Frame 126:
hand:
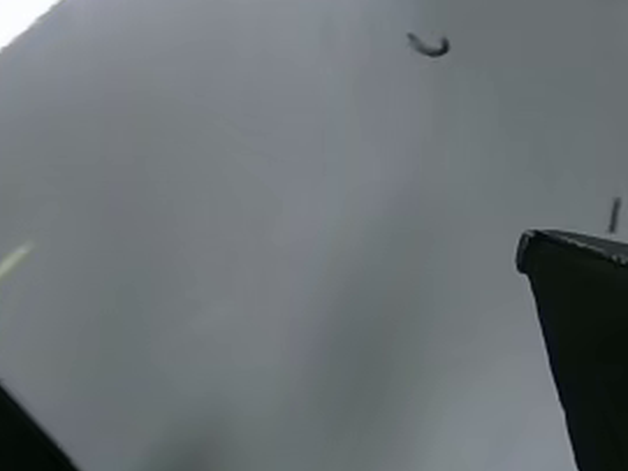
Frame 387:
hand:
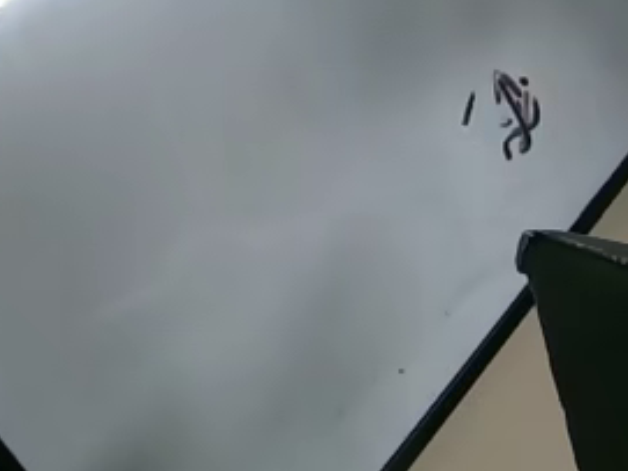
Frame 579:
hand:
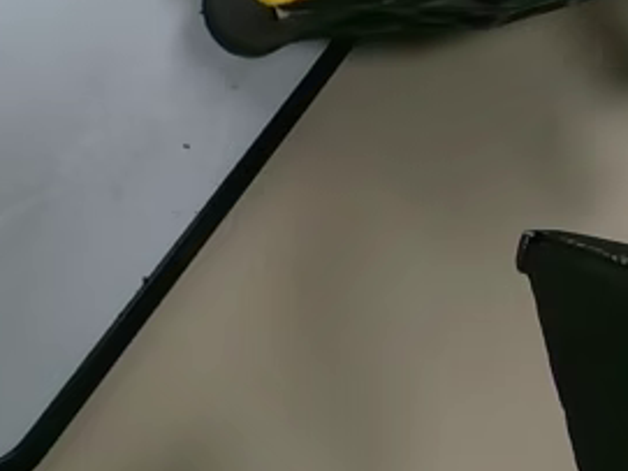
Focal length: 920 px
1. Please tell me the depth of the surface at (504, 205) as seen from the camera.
Around 18.2 centimeters.
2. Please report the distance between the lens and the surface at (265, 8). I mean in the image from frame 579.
Around 14.9 centimeters.
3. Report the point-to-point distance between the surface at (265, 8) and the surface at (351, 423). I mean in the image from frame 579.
Around 7.0 centimeters.
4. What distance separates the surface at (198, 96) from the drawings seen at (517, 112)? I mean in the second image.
Around 7.2 centimeters.
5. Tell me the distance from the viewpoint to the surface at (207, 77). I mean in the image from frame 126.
Around 14.2 centimeters.
